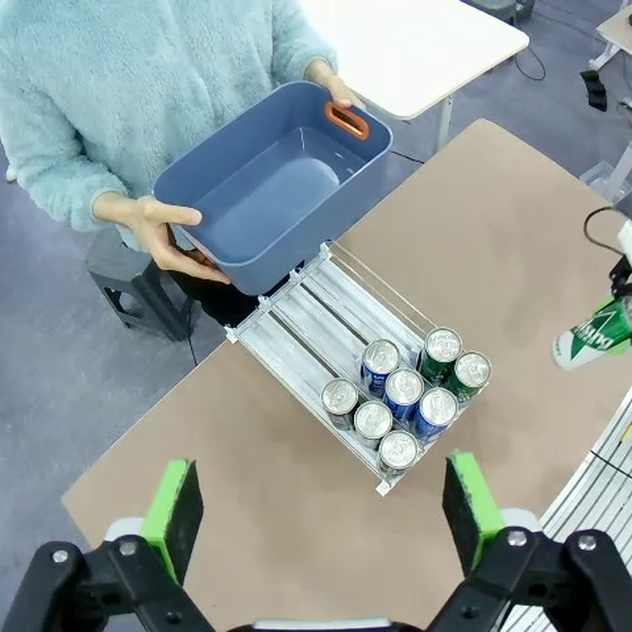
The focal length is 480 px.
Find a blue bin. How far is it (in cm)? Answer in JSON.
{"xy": [287, 177], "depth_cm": 70.0}
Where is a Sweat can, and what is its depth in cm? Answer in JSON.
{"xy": [615, 321], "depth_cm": 49.0}
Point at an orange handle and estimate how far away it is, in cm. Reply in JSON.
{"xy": [342, 117], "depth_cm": 65.7}
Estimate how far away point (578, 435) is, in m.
0.70
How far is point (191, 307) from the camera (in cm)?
182.8
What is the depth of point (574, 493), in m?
0.79
